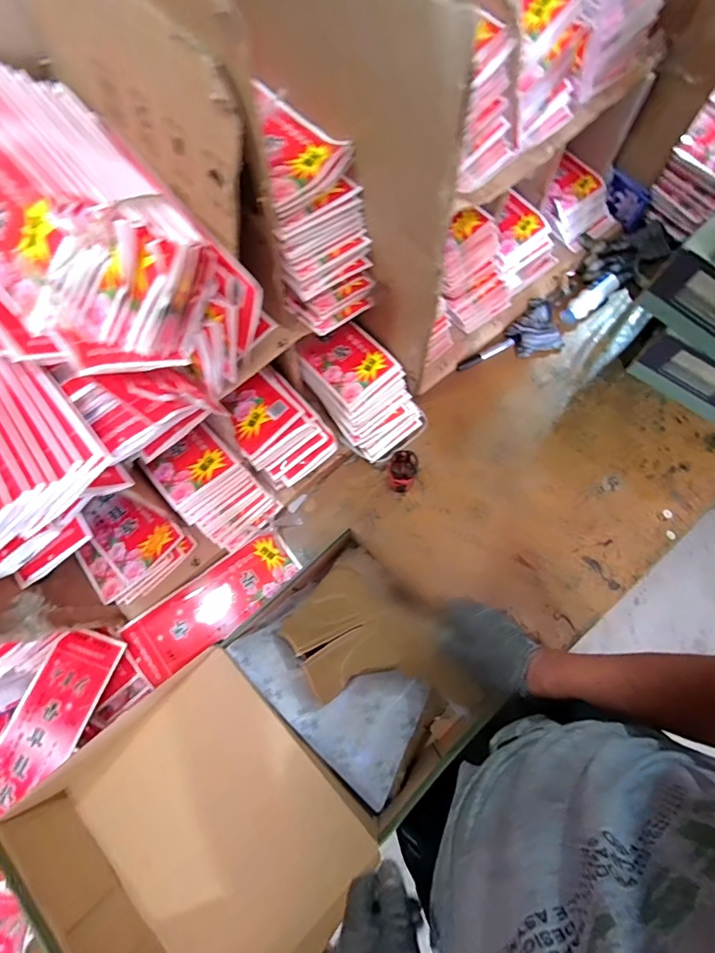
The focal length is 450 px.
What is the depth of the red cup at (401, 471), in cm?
78.7
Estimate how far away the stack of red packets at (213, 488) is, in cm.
75.0
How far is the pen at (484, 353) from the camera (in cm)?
90.3
